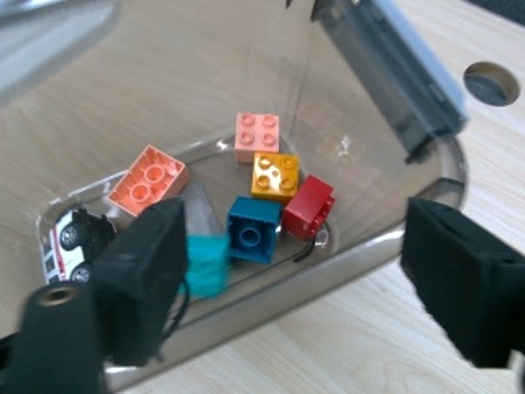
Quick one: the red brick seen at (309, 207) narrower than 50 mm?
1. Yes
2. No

1

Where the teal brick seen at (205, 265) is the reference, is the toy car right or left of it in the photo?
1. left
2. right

1

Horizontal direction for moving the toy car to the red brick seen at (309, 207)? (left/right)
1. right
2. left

1

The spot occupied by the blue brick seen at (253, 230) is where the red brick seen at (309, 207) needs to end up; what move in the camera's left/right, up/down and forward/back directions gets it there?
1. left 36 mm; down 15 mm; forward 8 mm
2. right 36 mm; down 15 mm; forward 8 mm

1

